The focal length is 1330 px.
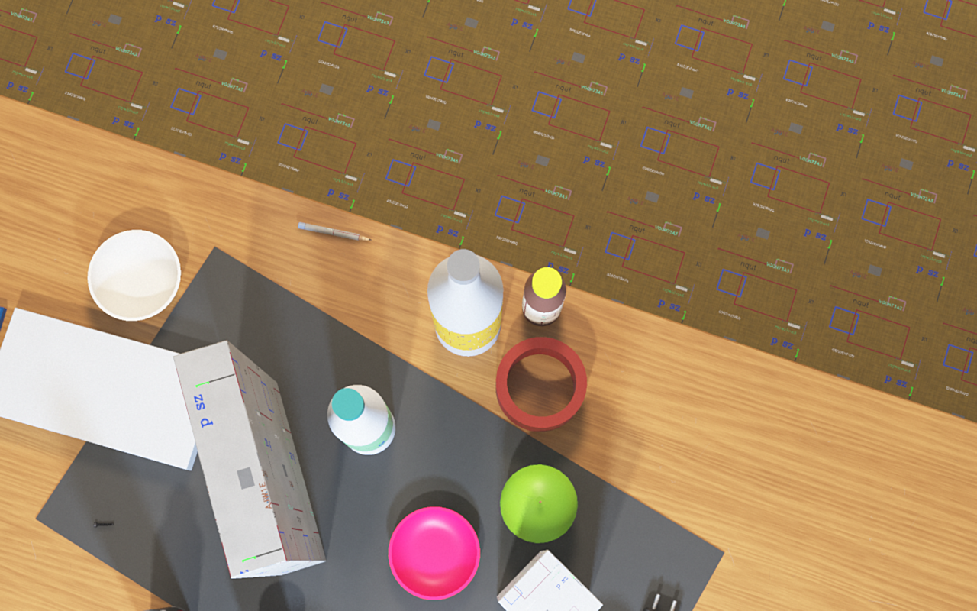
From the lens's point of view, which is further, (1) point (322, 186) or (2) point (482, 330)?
(1) point (322, 186)

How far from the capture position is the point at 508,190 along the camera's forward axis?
2445 millimetres

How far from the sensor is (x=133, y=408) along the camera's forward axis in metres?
1.465

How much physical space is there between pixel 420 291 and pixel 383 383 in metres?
0.114

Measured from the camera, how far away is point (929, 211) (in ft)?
8.002

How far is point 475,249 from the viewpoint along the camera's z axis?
7.953 feet

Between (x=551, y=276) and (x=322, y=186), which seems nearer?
(x=551, y=276)

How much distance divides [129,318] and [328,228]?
9.59 inches

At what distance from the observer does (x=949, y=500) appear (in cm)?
147.4

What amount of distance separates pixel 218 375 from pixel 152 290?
35.1 cm

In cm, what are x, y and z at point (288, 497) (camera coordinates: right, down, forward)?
(-19.7, 18.8, 130.2)

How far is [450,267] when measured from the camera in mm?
1215

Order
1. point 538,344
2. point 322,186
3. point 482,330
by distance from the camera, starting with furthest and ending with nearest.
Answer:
point 322,186, point 538,344, point 482,330

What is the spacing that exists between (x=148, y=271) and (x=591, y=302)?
508 millimetres

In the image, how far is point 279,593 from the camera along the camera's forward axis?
1.452 meters

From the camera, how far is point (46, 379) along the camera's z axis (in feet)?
4.826

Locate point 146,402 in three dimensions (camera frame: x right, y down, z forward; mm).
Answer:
(-378, 108, 1466)

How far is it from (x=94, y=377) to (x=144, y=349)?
63mm

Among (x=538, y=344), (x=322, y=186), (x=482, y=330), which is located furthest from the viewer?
(x=322, y=186)

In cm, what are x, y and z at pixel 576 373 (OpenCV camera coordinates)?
(9.6, 7.4, 145.2)

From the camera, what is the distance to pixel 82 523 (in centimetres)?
146.6

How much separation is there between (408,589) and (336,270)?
368mm

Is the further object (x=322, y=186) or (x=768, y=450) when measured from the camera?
(x=322, y=186)
